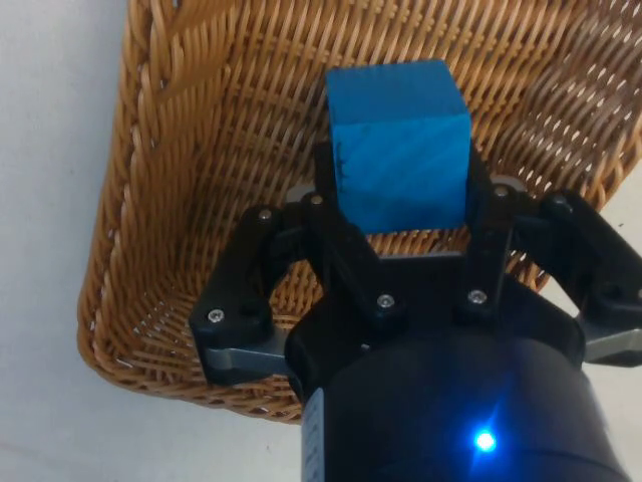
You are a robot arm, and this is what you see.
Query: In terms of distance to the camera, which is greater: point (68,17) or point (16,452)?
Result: point (16,452)
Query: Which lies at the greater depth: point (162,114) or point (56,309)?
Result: point (56,309)
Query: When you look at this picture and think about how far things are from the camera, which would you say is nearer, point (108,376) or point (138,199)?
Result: point (138,199)
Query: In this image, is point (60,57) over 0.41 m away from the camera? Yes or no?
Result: No.
